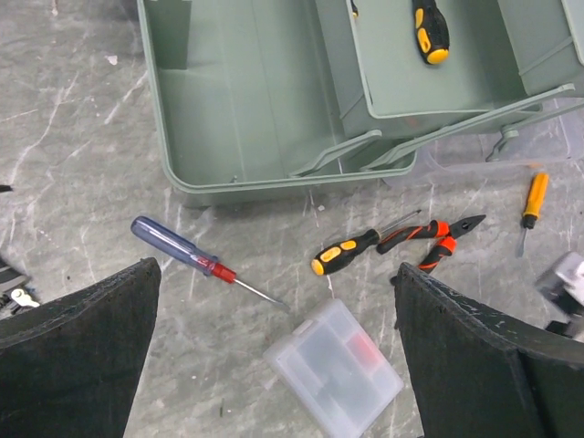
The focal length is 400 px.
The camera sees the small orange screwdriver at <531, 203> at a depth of 51.7 cm.
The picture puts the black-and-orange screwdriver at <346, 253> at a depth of 39.9 cm.
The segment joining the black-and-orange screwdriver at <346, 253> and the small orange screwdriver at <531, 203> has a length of 29.3 cm.
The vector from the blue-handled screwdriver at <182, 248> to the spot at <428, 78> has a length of 26.7 cm.
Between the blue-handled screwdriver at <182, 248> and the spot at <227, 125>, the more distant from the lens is the spot at <227, 125>.
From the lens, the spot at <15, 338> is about 7.4 cm away.
